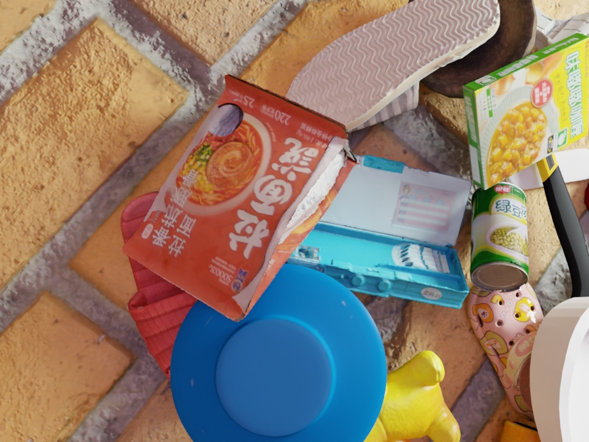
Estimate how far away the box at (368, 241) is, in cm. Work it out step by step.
Endpoints: (293, 252), (468, 292)
True size ≈ 21.2 cm
Apparent size = sqrt((468 - 293)^2 + (292 - 252)^2) = 180 px
Focal length ≈ 560 px
Distance = focal length * true size / apparent size = 560 * 21.2 / 180 = 66.0 cm
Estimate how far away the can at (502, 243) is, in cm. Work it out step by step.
Endpoints: (502, 182), (502, 291)
True size ≈ 13.2 cm
Apparent size = 291 - 182 = 109 px
Distance = focal length * true size / apparent size = 560 * 13.2 / 109 = 67.8 cm
